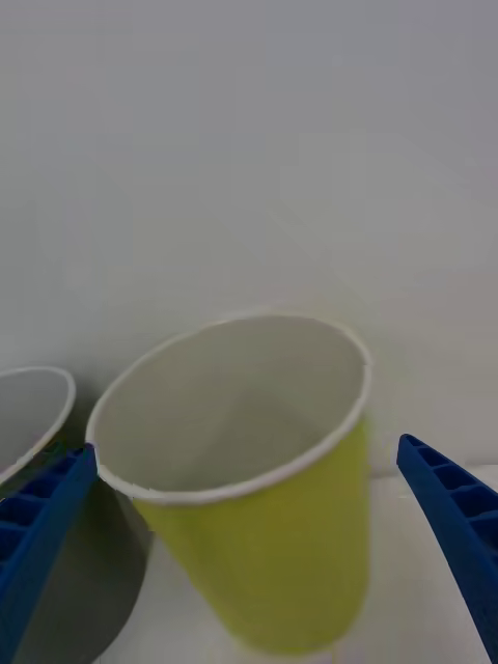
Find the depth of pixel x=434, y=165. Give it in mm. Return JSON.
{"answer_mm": 290}
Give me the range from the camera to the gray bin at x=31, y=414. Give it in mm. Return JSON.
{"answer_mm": 417}
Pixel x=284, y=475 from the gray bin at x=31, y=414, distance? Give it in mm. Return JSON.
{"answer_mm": 317}
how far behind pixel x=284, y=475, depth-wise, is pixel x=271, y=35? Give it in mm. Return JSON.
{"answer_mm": 54}
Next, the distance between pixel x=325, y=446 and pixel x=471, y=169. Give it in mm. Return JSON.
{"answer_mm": 225}
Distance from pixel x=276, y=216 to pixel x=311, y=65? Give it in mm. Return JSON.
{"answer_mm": 103}
